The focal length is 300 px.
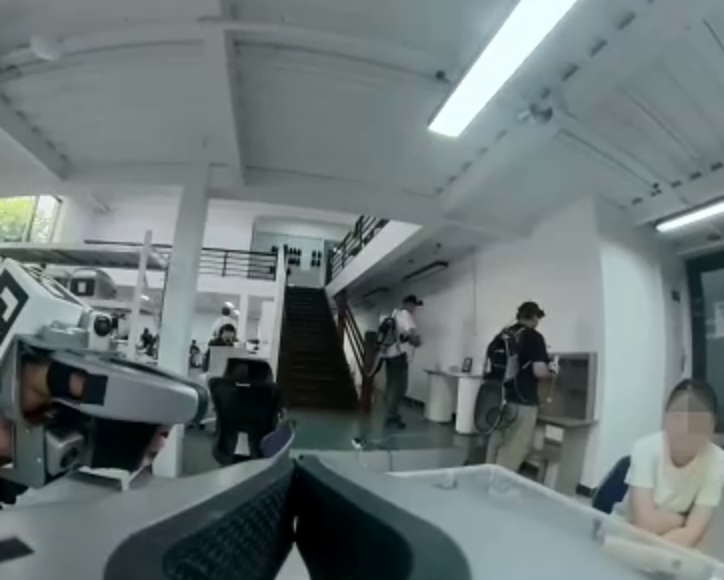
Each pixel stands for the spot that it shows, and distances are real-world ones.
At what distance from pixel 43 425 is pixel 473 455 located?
3651mm

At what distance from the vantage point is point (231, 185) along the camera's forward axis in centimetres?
263.1

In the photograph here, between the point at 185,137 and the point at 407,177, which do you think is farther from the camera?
the point at 407,177

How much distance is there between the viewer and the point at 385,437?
3277 millimetres

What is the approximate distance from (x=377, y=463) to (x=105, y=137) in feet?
12.995

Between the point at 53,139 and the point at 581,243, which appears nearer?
the point at 53,139

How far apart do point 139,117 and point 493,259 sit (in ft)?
14.289

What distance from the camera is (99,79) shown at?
1354 mm

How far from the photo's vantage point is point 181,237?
2.379 m

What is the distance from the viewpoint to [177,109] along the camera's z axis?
1.823 meters

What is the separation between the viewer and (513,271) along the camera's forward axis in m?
3.802

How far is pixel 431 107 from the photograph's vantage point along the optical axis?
1.995 meters

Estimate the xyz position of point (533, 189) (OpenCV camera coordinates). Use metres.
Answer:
(1.760, -1.033, 2.923)

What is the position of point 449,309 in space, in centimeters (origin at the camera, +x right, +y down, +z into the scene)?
(145.4, 30.4, 503.4)

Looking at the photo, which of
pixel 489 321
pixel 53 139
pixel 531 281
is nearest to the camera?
pixel 53 139

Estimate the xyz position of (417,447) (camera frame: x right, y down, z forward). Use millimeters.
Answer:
(632, 1660, 3003)

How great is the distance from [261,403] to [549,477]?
265.9 centimetres

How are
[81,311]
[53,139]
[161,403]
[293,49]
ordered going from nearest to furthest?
[161,403] → [81,311] → [293,49] → [53,139]

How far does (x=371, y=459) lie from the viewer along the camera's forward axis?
8.742 feet

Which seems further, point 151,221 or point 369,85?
point 151,221

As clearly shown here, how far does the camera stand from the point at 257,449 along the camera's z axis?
1.734 metres

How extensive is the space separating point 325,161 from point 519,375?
2.573 metres

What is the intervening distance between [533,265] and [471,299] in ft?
3.908
